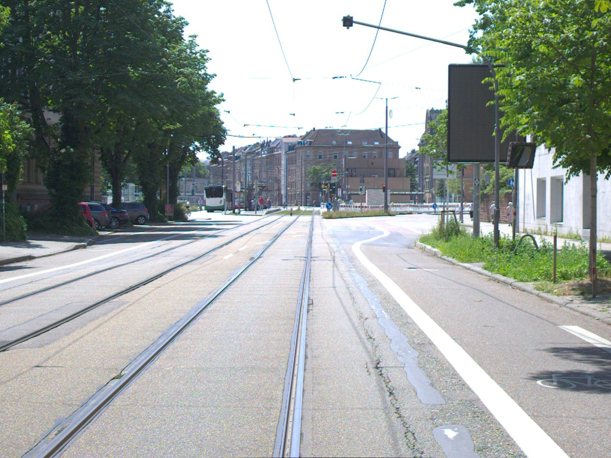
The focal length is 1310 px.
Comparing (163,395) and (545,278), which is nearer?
(163,395)

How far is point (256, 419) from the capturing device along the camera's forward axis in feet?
30.7

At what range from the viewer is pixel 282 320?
677 inches

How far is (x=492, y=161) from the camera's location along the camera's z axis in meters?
41.2

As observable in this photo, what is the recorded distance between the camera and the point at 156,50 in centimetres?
5706

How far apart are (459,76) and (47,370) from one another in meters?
30.6

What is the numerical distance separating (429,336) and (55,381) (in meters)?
5.24

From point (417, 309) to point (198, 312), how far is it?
313 cm

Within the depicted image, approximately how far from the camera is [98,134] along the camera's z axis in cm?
6040

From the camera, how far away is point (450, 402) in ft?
33.3

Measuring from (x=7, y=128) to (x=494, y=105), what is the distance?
15144 mm

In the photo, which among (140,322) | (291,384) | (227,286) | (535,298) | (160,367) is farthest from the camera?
(227,286)

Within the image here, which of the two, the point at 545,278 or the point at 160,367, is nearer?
the point at 160,367

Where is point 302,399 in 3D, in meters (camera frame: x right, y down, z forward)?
(-0.03, 1.36, 10.51)

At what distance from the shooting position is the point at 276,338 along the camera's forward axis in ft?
49.1

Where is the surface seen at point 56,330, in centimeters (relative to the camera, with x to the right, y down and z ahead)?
(-303, 122, 1594)

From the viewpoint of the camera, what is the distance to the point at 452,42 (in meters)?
34.7

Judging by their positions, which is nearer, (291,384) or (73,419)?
(73,419)

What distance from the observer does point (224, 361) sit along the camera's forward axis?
1270cm

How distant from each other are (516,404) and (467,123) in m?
31.6

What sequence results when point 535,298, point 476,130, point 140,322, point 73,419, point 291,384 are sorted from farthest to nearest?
point 476,130 → point 535,298 → point 140,322 → point 291,384 → point 73,419

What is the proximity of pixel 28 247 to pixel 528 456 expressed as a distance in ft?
126

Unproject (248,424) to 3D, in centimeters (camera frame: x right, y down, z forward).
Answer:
(-40, 136, 916)
